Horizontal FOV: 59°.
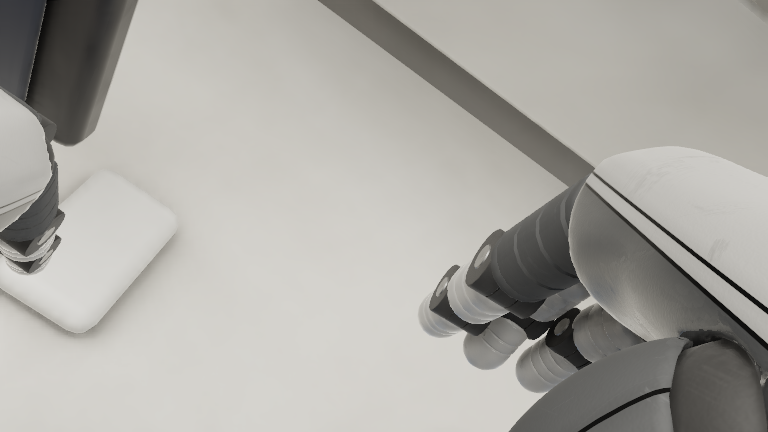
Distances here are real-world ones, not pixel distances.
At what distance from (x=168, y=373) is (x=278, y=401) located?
0.328 ft

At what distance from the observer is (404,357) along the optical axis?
70.8 cm

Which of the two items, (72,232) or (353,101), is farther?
(353,101)

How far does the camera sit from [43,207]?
233 millimetres

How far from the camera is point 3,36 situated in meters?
0.388

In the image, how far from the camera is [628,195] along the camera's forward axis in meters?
0.141

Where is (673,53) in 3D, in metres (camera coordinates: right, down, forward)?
(0.372, -0.209, 0.873)

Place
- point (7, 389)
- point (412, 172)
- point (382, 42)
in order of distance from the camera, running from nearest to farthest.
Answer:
1. point (7, 389)
2. point (412, 172)
3. point (382, 42)

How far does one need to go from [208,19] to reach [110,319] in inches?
17.28

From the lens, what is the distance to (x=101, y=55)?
1.288 ft

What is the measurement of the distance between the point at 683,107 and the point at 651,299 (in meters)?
0.883

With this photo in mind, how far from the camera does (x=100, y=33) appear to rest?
37.9 centimetres

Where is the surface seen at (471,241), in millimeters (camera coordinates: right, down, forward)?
(112, 33, 870)

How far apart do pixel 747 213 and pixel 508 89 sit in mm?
895

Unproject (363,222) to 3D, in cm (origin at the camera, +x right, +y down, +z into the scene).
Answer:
(-2.4, 0.8, 79.0)

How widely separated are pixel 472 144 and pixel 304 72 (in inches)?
10.63

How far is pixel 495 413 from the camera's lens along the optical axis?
0.728 m

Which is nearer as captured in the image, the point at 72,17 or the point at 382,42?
the point at 72,17

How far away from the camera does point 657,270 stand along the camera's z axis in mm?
119

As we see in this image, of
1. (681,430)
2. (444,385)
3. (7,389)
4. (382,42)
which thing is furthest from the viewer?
(382,42)

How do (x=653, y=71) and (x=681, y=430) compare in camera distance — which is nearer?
(x=681, y=430)

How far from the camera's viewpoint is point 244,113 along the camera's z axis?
2.601 feet

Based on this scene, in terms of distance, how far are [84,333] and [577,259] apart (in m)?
0.502
